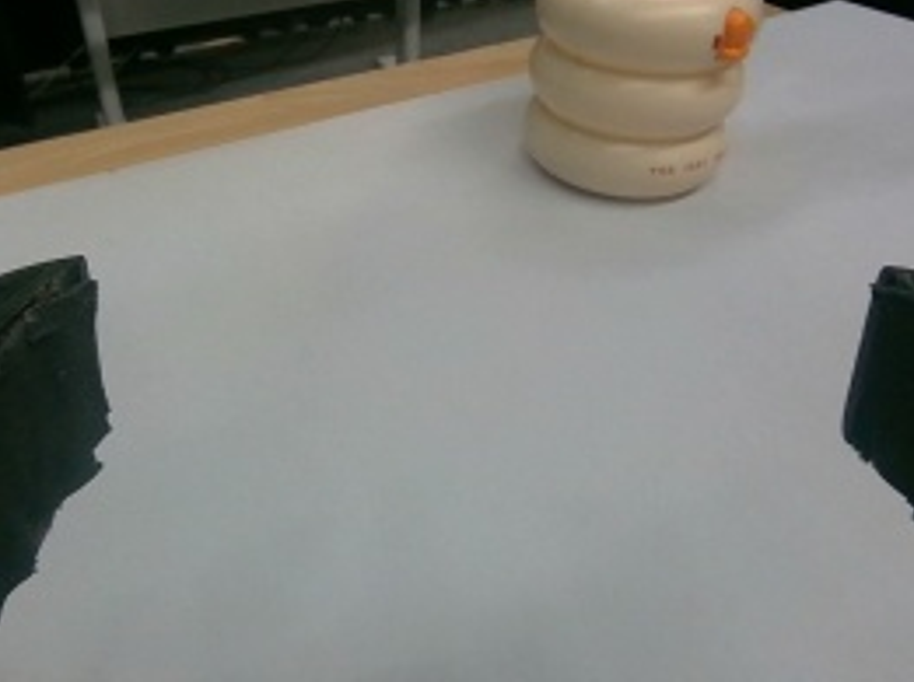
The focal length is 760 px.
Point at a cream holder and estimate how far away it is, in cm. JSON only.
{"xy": [635, 54], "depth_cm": 32.9}
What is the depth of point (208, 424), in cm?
25.6
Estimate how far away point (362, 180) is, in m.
0.391
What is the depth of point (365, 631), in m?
0.199
